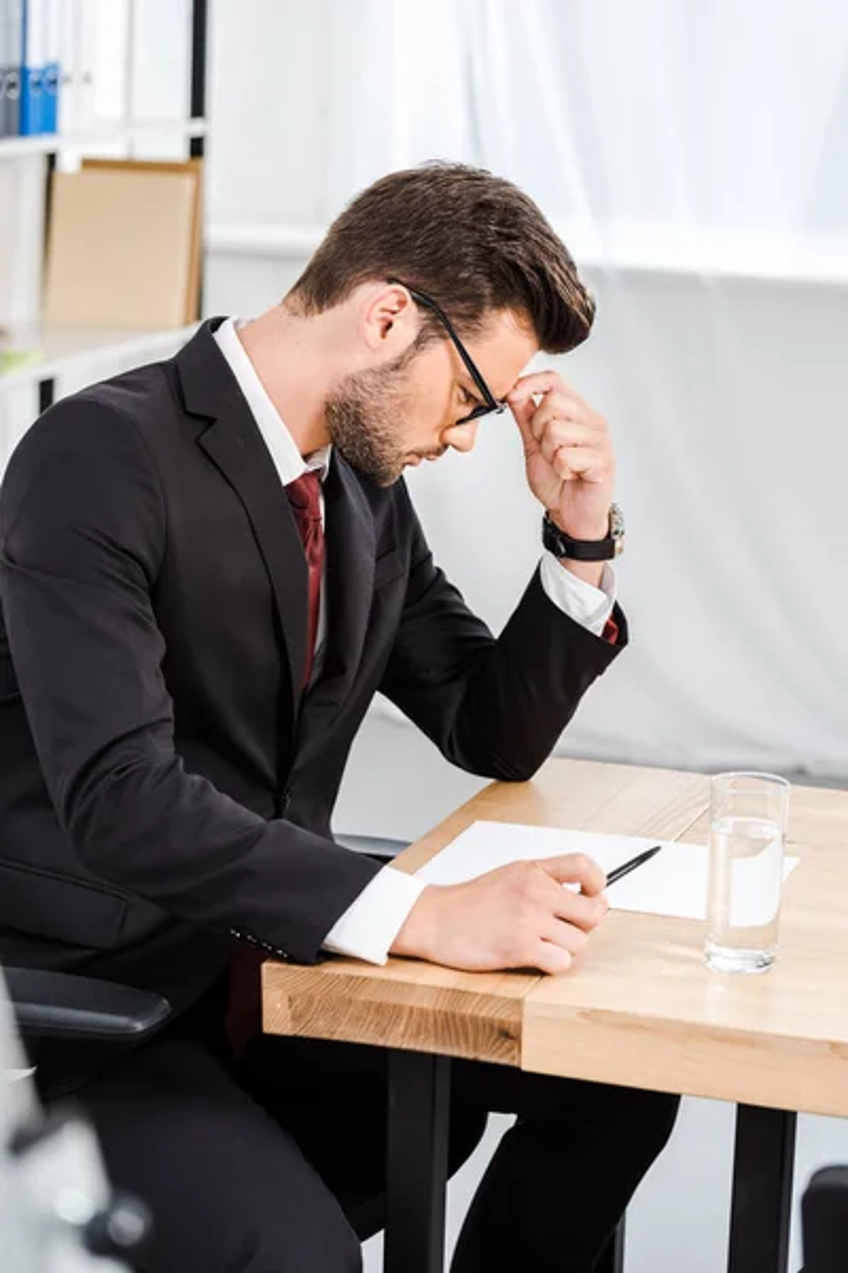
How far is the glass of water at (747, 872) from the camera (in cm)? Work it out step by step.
Opposite edges: (751, 773), (738, 971)
True size ≈ 13.5 cm
Size in the image = √((751 − 738)² + (971 − 773)²) = 198 px
Focal length ≈ 3870 px
Depth = focal length × true size ÷ size in the image = 3870 × 13.5 ÷ 198 = 263.9 cm
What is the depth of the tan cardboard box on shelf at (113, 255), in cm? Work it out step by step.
Opposite edges: (123, 159), (123, 329)
True size ≈ 24.2 cm
Size in the image = 329 − 159 = 170 px
Depth = focal length × true size ÷ size in the image = 3870 × 24.2 ÷ 170 = 550.9 cm
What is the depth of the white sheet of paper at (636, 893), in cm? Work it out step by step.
Opposite edges: (417, 871), (706, 907)
True size ≈ 21.5 cm
Size in the image = √((706 − 417)² + (907 − 871)²) = 291 px
Depth = focal length × true size ÷ size in the image = 3870 × 21.5 ÷ 291 = 285.9 cm
